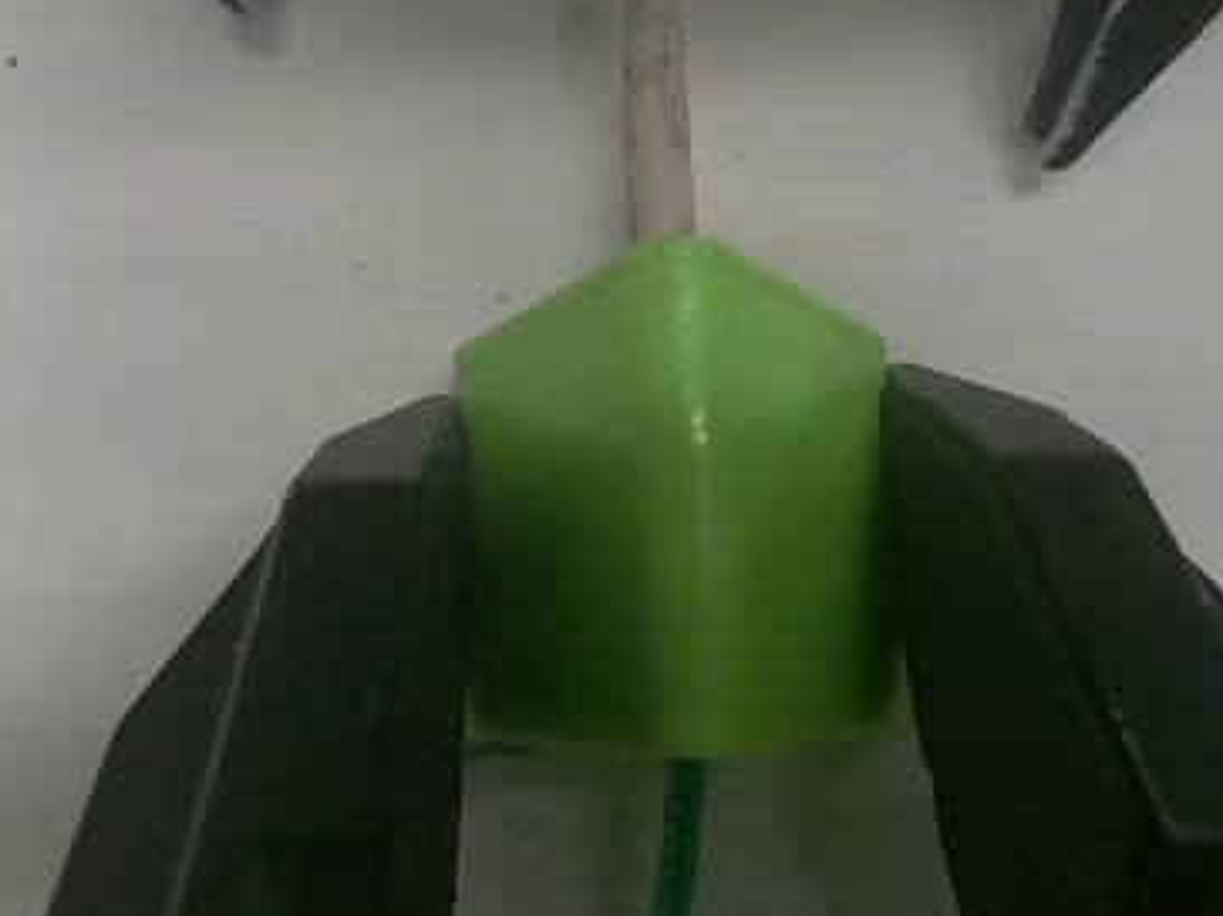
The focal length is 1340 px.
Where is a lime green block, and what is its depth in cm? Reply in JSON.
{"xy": [672, 419], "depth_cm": 8.0}
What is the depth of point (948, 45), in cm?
11.1
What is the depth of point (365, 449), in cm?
8.5
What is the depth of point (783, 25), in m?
0.11
